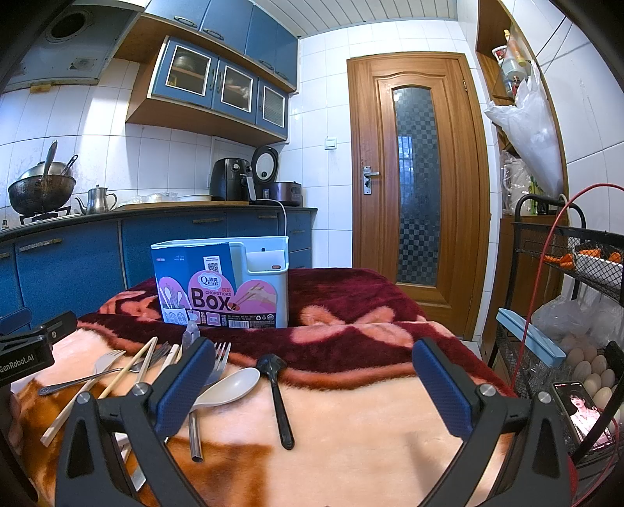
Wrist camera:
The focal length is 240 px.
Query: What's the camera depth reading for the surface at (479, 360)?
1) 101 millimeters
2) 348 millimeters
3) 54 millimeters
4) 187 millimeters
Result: 4
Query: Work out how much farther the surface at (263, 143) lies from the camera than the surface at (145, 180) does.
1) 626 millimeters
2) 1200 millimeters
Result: 1
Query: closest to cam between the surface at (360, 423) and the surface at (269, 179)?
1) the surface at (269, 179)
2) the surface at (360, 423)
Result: 2
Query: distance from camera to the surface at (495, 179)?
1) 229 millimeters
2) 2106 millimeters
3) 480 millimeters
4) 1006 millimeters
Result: 4
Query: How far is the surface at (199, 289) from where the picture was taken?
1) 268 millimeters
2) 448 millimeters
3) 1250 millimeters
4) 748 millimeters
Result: 1
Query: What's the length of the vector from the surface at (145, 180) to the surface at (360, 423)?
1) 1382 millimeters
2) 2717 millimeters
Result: 1
